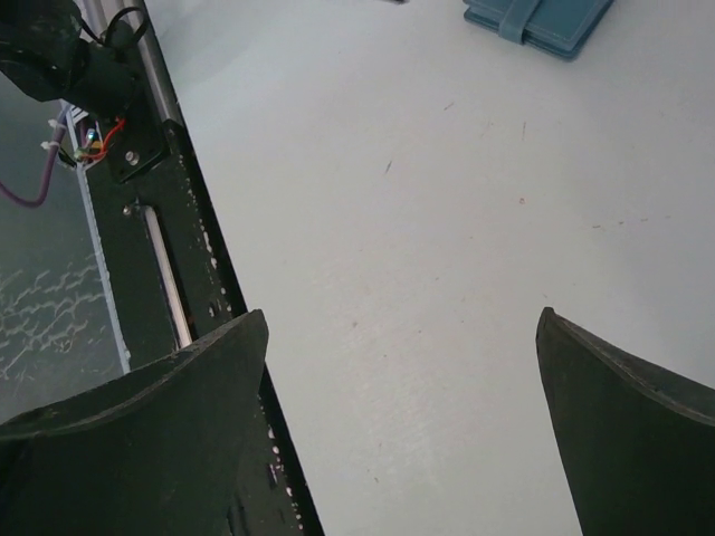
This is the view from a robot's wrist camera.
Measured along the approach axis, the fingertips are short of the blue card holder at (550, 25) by 294 mm.
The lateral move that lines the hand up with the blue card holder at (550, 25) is 113 mm right.
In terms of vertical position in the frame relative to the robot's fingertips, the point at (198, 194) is further up.
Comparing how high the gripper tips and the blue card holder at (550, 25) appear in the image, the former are lower.
